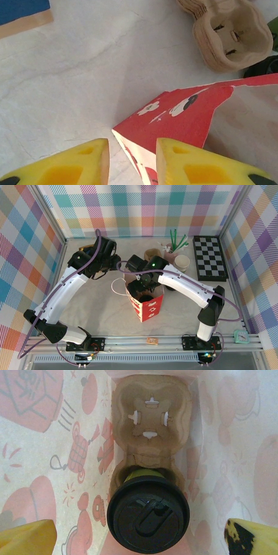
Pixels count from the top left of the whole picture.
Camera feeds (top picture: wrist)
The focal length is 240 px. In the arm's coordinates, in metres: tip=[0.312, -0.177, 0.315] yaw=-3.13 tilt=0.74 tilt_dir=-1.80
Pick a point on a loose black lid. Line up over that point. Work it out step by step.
Loose black lid: at (271, 66)
Spot straight below the gripper: (90, 131)
Gap right in the picture ≈ 0.302 m
Gap up in the picture ≈ 0.105 m
Picture right, in the arm's axes = (cos(yaw), sin(yaw)) = (cos(-3.13), sin(-3.13)) = (-1.000, -0.012)
Picture up, in the arm's axes = (-sin(yaw), cos(yaw)) = (0.012, -1.000)
Move = gap right × picture right + gap up × picture up = 0.302 × (-1.000, -0.012) + 0.105 × (0.012, -1.000) = (-0.301, -0.109) m
Target = tip + move = (0.312, -0.177) + (-0.301, -0.109) = (0.011, -0.286) m
Length of the move = √((-0.301)² + (-0.109)²) = 0.320 m
Lined up before the move (within 0.02 m)? 0.320 ≥ 0.02, so no
